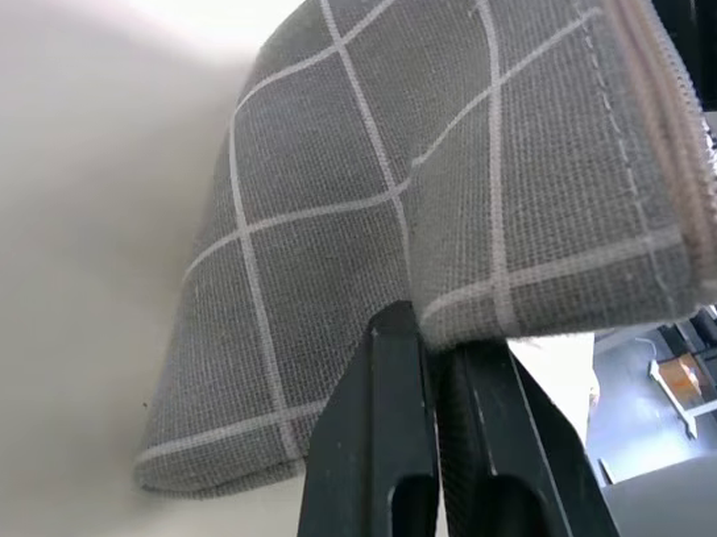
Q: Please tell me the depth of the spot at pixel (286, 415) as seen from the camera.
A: 9.4 cm
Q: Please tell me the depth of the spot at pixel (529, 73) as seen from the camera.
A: 8.2 cm
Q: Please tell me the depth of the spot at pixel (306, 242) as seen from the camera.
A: 11.4 cm
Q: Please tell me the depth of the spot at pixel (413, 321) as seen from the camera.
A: 7.6 cm
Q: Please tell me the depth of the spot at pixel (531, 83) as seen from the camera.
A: 8.0 cm
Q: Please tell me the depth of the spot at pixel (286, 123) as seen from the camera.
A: 13.0 cm
